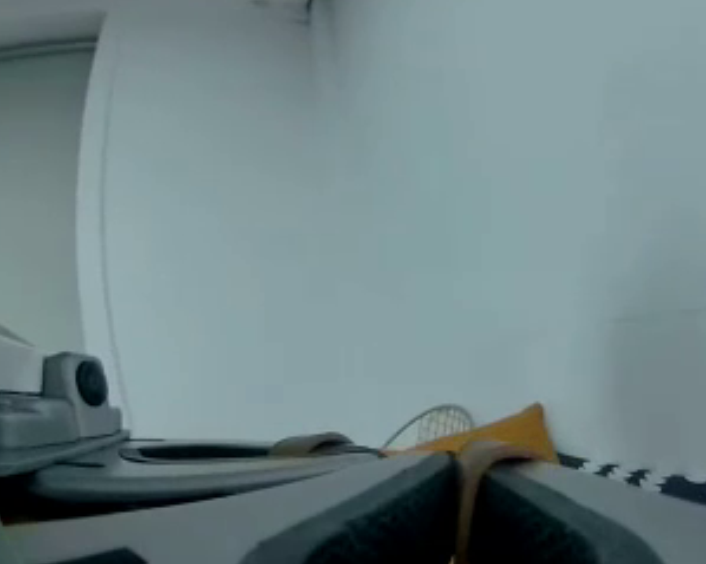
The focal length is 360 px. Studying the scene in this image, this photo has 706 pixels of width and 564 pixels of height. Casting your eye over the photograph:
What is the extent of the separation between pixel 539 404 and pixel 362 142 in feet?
3.572

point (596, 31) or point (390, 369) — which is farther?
point (390, 369)

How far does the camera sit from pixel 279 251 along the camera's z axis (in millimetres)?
1426

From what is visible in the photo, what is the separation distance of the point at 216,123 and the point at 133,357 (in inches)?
36.23

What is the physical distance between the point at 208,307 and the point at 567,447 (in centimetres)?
121.8

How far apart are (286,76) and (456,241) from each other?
118.5 cm

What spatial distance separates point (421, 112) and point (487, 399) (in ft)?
2.789

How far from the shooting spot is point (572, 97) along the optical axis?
1.776ft

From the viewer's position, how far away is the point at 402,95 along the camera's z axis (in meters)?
1.066

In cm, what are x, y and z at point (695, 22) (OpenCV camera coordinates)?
(48.3, -40.9, 29.8)

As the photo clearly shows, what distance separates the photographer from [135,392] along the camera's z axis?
1198 mm

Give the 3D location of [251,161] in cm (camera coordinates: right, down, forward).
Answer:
(-42.1, -47.5, 143.6)

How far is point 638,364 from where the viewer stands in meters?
0.488

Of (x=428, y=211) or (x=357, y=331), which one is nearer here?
(x=428, y=211)

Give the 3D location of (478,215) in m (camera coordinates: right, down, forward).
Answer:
(0.303, -0.166, 0.832)

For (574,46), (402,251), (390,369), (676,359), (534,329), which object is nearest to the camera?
(676,359)

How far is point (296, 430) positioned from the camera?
1.343 meters

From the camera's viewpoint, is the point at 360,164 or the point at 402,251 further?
the point at 360,164

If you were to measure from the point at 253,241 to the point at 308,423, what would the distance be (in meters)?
0.716

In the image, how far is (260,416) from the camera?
4.316ft

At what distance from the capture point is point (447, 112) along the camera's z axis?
887 millimetres

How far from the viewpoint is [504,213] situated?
2.481ft

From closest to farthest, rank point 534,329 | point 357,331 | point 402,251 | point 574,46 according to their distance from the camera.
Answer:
point 574,46 → point 534,329 → point 402,251 → point 357,331
